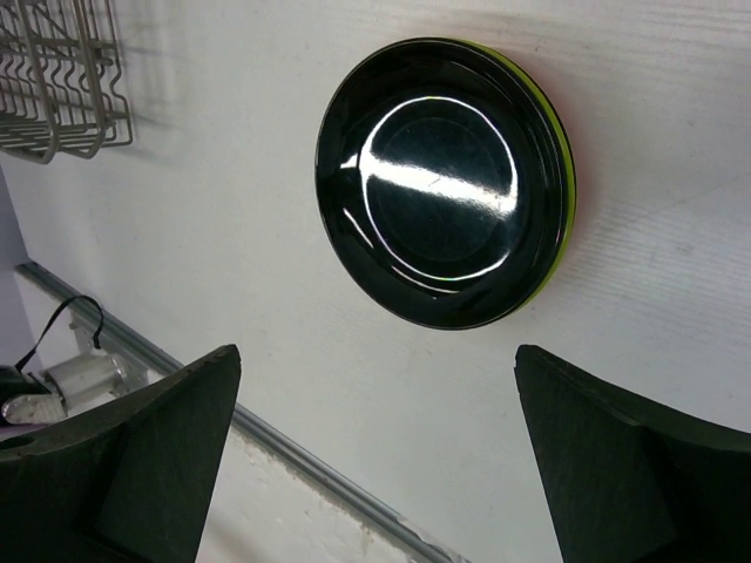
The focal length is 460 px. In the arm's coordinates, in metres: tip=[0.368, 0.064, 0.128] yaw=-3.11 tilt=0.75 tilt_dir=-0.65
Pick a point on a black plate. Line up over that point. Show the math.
Black plate: pixel (444, 167)
Spot straight below the gripper: (503, 261)
Gap right in the picture ≈ -0.038 m
Gap up in the picture ≈ 0.043 m
Picture right, in the arm's axes = (cos(yaw), sin(yaw)) = (cos(-3.11), sin(-3.11)) = (-1.000, -0.032)
Picture up, in the arm's axes = (-sin(yaw), cos(yaw)) = (0.032, -1.000)
Move = gap right × picture right + gap up × picture up = -0.038 × (-1.000, -0.032) + 0.043 × (0.032, -1.000) = (0.039, -0.042) m
Goal = tip + move = (0.368, 0.064) + (0.039, -0.042) = (0.407, 0.022) m
Distance to move = √(0.039² + (-0.042)²) = 0.057 m
Lined up before the move (within 0.02 m)? 0.057 ≥ 0.02, so no
